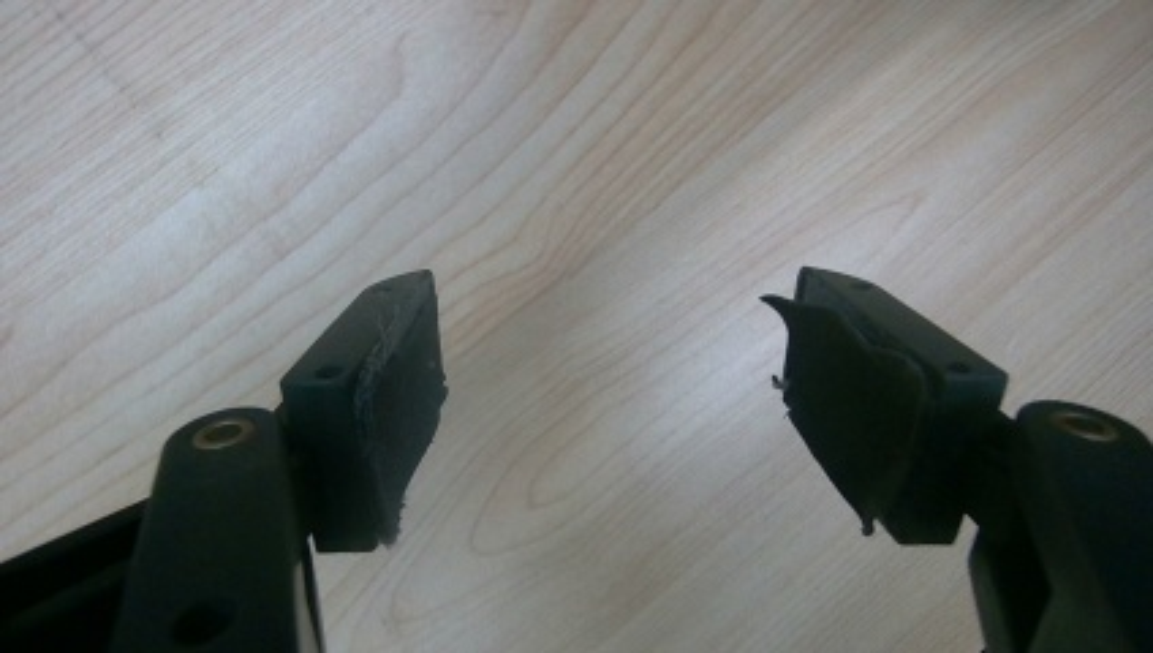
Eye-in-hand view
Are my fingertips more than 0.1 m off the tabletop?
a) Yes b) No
b) No
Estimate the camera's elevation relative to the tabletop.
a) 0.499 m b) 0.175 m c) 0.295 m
b) 0.175 m
